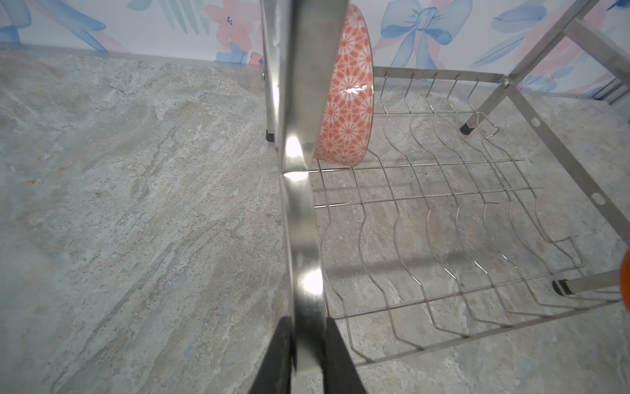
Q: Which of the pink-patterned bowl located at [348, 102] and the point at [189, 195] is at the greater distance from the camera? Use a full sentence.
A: Measured from the camera, the farther of the pink-patterned bowl located at [348, 102] and the point at [189, 195] is the point at [189, 195].
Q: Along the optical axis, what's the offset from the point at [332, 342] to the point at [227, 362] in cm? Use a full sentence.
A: From the camera, the point at [227, 362] is more distant than the point at [332, 342] by 10.3 centimetres.
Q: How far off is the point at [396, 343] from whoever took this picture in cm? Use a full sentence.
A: The scene depth at the point at [396, 343] is 20.4 centimetres.
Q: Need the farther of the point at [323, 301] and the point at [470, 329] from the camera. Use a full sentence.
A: Between the point at [323, 301] and the point at [470, 329], the object deeper in the scene is the point at [470, 329].
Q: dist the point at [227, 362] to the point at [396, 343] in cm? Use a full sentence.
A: The distance of the point at [227, 362] from the point at [396, 343] is about 14.9 centimetres.
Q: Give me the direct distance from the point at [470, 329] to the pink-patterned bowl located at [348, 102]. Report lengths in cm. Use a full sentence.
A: distance from the point at [470, 329] to the pink-patterned bowl located at [348, 102] is roughly 23.5 centimetres
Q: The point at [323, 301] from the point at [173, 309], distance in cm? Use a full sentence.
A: Measured in 3D, the distance from the point at [323, 301] to the point at [173, 309] is 17.7 centimetres.
